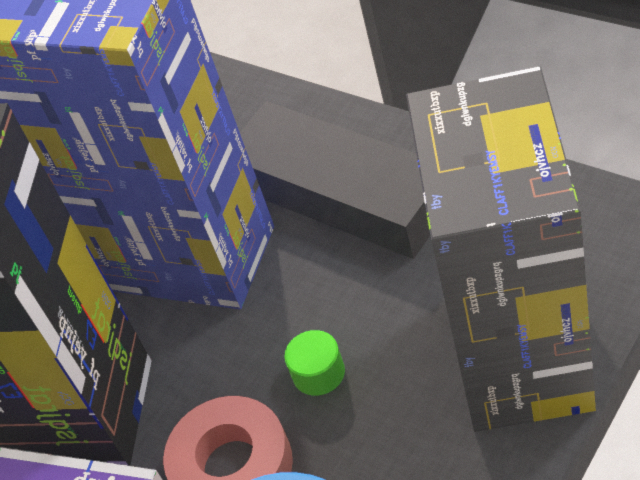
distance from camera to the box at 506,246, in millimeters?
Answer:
Around 567 mm.
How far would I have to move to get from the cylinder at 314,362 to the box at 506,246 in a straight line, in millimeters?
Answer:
Around 178 mm.
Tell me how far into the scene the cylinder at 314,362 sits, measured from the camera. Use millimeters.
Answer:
Around 709 mm.
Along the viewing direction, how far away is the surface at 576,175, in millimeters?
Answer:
Around 781 mm.
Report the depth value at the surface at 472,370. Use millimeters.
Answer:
Around 641 mm.
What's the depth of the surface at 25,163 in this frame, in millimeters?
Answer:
Around 607 mm.
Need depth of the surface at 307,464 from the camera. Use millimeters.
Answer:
Around 696 mm.
